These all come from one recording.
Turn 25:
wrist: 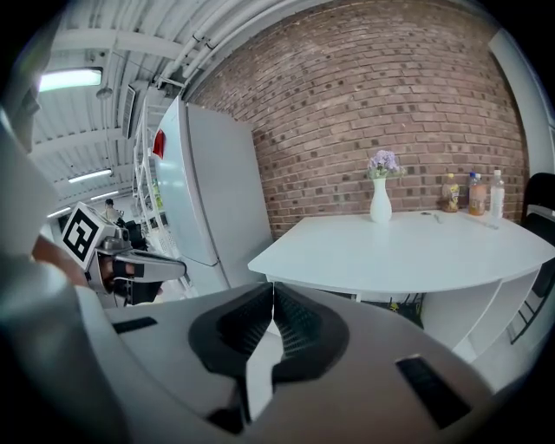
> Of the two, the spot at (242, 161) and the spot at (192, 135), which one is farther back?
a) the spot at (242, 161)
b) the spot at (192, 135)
a
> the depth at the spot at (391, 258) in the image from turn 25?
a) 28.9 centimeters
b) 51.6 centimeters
a
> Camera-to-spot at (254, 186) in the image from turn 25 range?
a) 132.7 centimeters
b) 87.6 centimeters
b
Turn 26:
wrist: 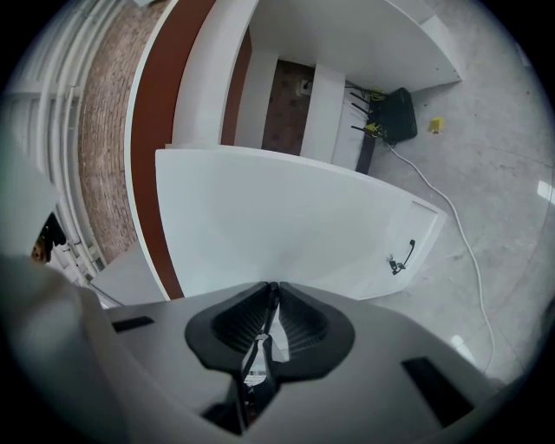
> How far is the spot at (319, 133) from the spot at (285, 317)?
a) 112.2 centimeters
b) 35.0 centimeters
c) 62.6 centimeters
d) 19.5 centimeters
c
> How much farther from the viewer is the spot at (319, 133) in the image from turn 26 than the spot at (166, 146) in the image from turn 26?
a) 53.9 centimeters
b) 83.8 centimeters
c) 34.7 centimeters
c
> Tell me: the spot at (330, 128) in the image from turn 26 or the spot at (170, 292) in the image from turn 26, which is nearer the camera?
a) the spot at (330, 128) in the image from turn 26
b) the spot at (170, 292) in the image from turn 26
b
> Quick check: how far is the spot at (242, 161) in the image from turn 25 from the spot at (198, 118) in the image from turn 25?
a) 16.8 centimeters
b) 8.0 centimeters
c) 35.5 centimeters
c
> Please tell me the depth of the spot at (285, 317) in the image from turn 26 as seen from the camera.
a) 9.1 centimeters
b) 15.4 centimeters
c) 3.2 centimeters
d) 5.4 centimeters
a
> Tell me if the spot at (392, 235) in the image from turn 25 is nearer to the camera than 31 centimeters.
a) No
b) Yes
a
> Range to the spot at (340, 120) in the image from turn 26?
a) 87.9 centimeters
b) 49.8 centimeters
b
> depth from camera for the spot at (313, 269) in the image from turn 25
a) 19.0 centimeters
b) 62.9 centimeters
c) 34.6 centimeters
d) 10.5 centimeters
c
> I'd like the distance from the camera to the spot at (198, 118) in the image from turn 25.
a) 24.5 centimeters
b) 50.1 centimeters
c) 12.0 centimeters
b
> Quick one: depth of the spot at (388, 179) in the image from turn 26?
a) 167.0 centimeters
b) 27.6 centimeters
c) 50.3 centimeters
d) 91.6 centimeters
c
